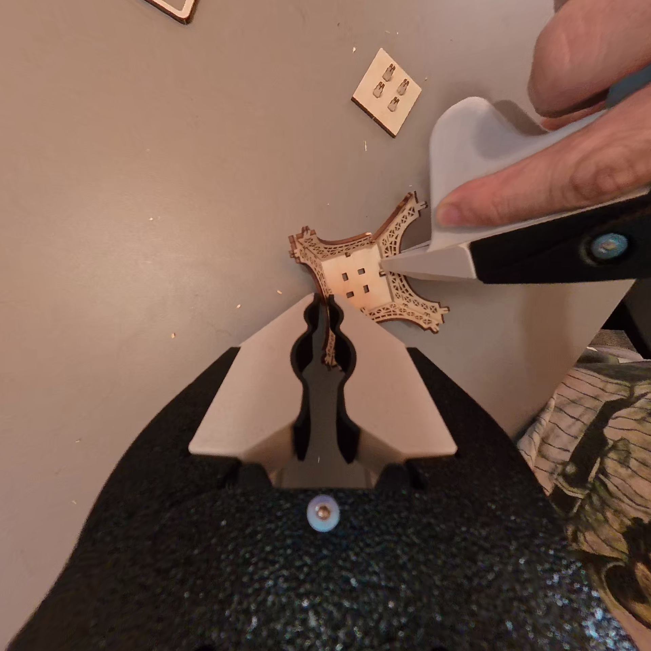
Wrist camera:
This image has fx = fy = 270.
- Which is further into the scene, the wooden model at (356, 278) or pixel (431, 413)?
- The wooden model at (356, 278)
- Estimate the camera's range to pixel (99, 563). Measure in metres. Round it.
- 0.05 metres
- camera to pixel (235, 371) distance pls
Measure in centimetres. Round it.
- 9 centimetres
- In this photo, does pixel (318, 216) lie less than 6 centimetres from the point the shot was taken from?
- No
